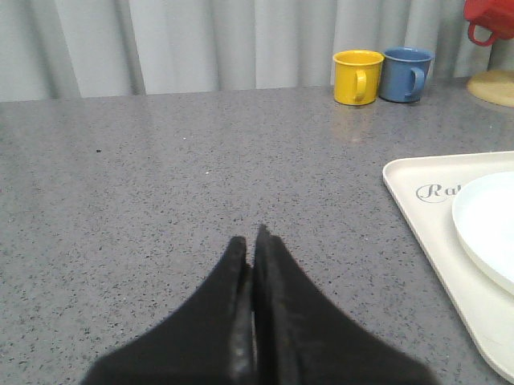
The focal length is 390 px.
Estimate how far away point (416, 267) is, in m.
0.327
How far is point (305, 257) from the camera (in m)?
0.342
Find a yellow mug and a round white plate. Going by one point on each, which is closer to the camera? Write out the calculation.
Yellow mug: at (357, 66), depth ≈ 58.2 cm
Round white plate: at (483, 208), depth ≈ 37.4 cm
Compare the depths: 37.4 < 58.2
Answer: round white plate
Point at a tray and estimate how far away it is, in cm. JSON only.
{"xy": [423, 184], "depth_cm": 42.3}
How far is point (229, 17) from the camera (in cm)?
66.1
